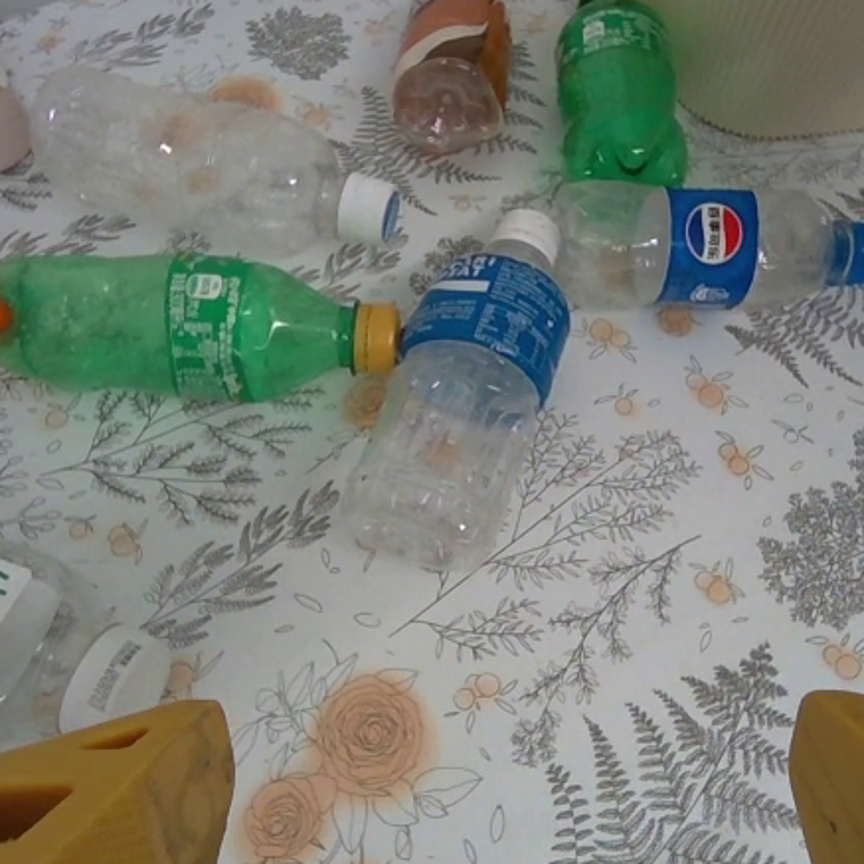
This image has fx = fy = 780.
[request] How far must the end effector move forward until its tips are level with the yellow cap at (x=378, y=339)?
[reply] about 0.239 meters
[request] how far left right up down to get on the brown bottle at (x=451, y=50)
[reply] 0.027 meters left, 0.084 meters up
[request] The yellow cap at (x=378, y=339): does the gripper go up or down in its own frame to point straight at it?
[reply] down
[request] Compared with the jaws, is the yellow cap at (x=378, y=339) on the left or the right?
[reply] left
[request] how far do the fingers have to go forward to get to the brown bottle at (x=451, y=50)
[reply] about 0.341 meters
